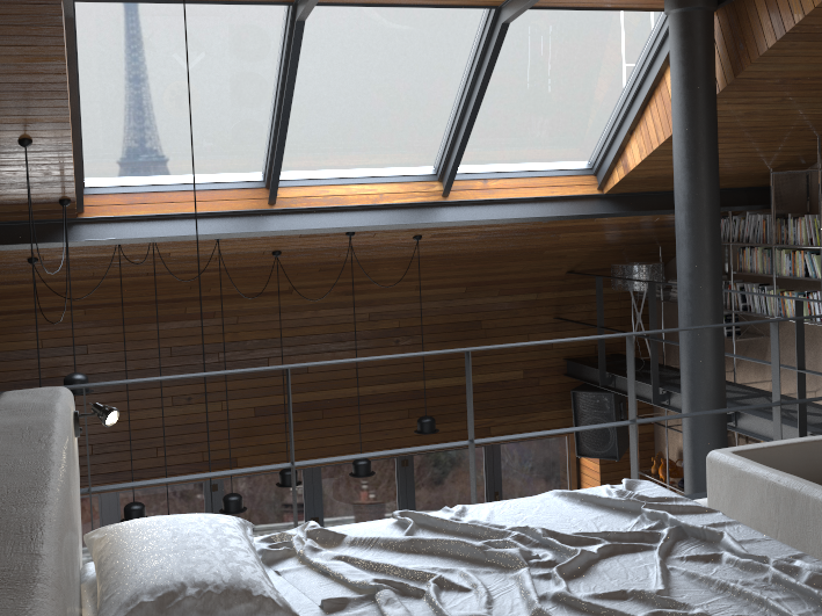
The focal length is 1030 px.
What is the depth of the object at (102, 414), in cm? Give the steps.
Edge pixels: (75, 424), (119, 411)
True span ~ 14.4 cm
Span in pixels = sqrt((119 - 75)**2 + (424 - 411)**2) = 46 px
Distance from the camera = focal length * true span / span in pixels = 1030 * 14.4 / 46 = 322.4 cm
